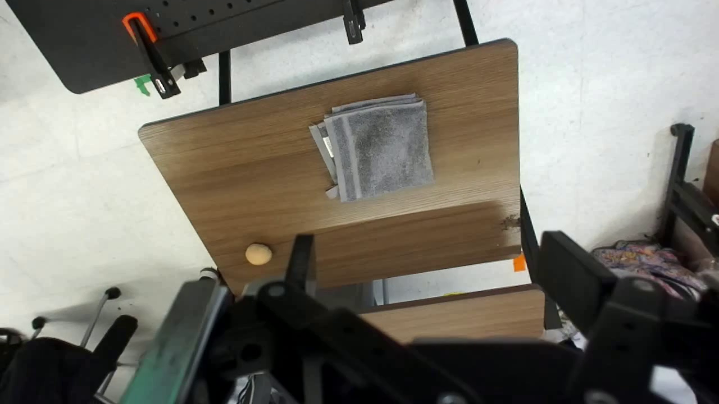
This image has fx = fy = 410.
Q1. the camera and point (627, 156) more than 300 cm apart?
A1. No

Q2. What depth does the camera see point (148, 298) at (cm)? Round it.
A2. 198 cm from the camera.

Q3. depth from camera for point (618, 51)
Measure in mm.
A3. Maybe 1254 mm.

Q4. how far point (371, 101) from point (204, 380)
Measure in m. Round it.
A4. The distance is about 0.60 m.

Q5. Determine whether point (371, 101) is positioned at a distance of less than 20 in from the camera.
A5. No

